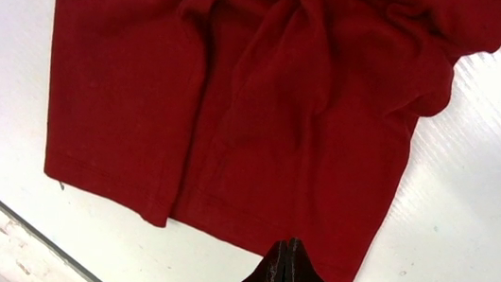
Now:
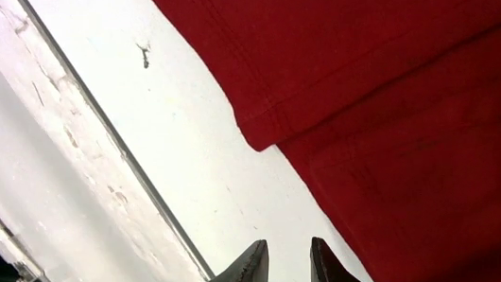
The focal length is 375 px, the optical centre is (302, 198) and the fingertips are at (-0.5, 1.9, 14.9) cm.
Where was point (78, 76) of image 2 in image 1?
[19, 217]
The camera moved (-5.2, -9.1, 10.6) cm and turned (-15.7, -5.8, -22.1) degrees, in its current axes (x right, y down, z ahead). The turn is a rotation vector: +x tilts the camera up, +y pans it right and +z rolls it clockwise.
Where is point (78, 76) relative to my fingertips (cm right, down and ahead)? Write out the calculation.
In image 1: (19, 217)
Lens distortion: small
With the camera's turn undone = (19, 217) rotated by (15.7, 5.8, 22.1) degrees = (92, 16)
Parallax in y = 16 - 76 = -60 px
Pixels from centre = 16 - 198 = -182 px
Depth = (focal length * move down - pixels from centre * move ahead) / parallax = (375 * (-9.1) - (-182) * 10.6) / (-60) = (-3412.5 - (-1929.2)) / (-60) = -1483.3 / (-60) = 24.7 cm
Right of the camera: about -14.9 cm
Down from the camera: about -8.2 cm
Offset = (right, down, depth) - fingertips = (-14.9, -8.2, 24.7) - (-0.5, 1.9, 14.9) = (-14.4, -10.1, 9.8) cm
Would closing now pinch that exact spot? no
